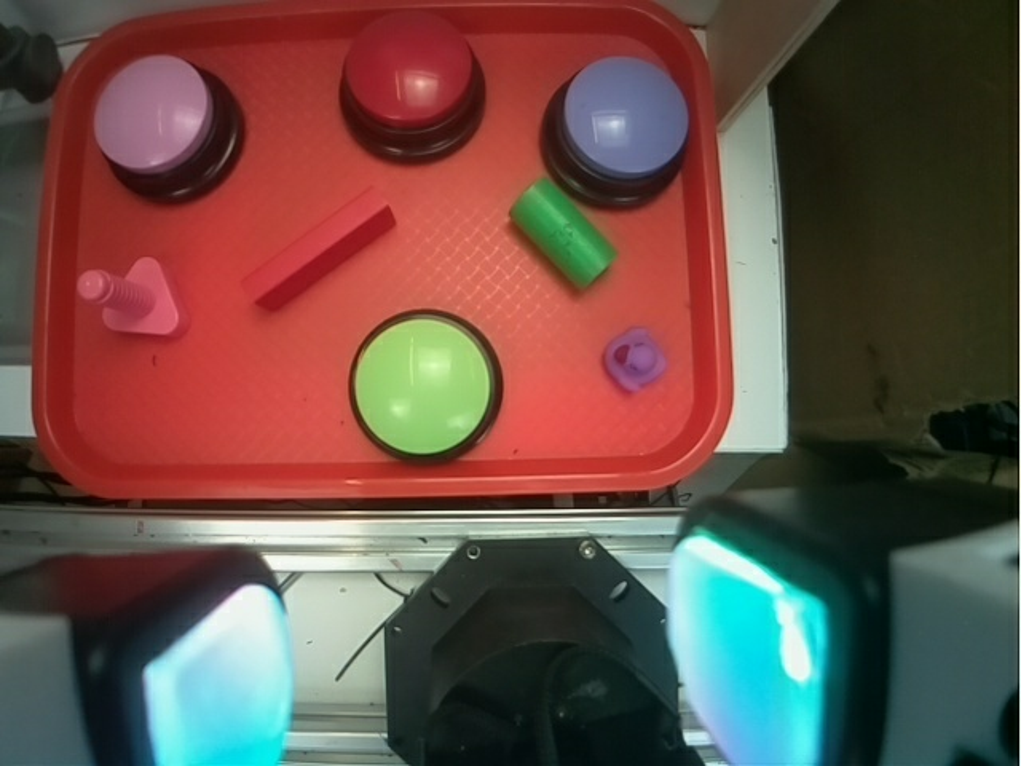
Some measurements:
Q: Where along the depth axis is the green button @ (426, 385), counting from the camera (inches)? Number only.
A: 10.6
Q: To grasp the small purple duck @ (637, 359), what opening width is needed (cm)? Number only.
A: 3.0
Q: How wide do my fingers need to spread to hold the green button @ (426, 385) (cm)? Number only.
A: 7.9
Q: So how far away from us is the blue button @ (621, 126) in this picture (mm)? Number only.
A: 281
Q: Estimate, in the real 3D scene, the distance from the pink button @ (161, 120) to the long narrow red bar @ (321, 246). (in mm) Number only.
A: 118
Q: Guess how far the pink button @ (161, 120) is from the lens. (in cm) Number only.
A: 27.8
